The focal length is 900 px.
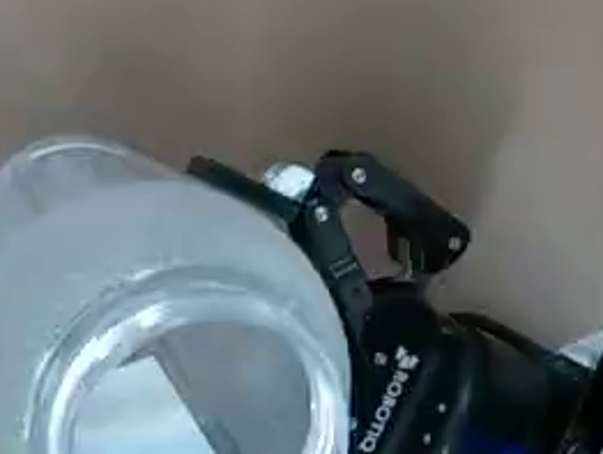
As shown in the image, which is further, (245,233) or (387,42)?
(387,42)

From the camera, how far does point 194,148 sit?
1.305ft

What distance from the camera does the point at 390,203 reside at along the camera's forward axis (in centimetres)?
31.4

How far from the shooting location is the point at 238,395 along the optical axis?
0.612 feet

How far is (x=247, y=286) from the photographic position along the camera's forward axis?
18.3 cm

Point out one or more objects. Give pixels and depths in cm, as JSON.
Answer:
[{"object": "ice cube", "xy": [150, 429], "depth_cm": 18.4}]

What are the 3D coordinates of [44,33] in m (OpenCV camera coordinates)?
(-0.107, -0.080, 0.369)

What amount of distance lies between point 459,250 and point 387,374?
0.176 ft

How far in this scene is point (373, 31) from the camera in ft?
1.377

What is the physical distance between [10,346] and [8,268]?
3.0 cm

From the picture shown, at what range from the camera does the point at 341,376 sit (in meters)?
0.189

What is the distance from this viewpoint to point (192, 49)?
15.40 inches

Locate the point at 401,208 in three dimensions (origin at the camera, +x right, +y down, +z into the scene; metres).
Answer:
(0.035, -0.006, 0.315)

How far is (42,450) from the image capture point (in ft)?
0.556

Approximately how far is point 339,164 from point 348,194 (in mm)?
11

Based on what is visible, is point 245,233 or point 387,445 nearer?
point 245,233

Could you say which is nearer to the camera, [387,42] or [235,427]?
[235,427]

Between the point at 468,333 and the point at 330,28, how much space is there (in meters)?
0.167
